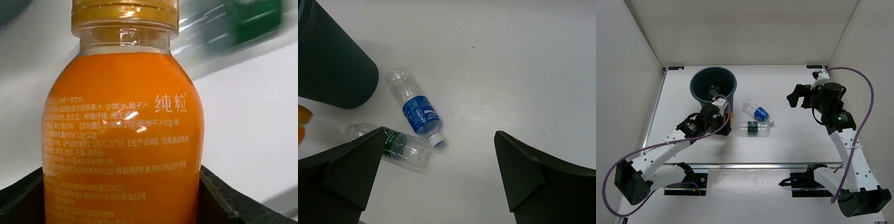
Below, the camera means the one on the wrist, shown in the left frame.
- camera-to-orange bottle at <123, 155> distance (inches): 3.7
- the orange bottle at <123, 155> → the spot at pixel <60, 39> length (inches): 7.8
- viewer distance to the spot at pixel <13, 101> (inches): 10.2
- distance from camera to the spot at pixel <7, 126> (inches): 10.1
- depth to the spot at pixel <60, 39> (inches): 10.4
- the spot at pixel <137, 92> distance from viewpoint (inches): 3.9
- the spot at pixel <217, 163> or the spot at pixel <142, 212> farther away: spot at pixel <217, 163>
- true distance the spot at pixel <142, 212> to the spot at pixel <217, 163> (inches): 8.9
